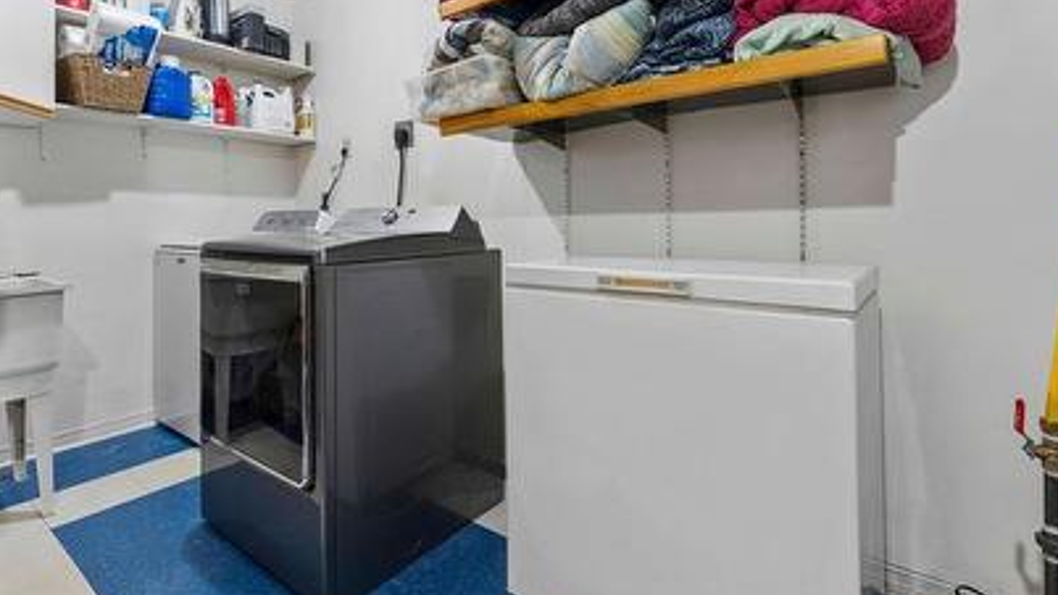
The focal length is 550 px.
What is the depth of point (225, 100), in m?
2.90
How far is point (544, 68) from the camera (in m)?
1.71
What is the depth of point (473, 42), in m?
1.82
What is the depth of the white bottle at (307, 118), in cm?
320.7
